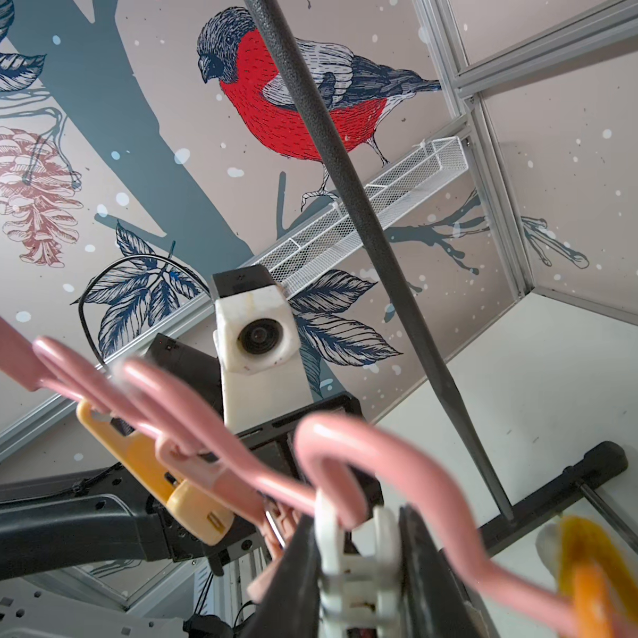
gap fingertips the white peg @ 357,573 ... 1.7 cm.
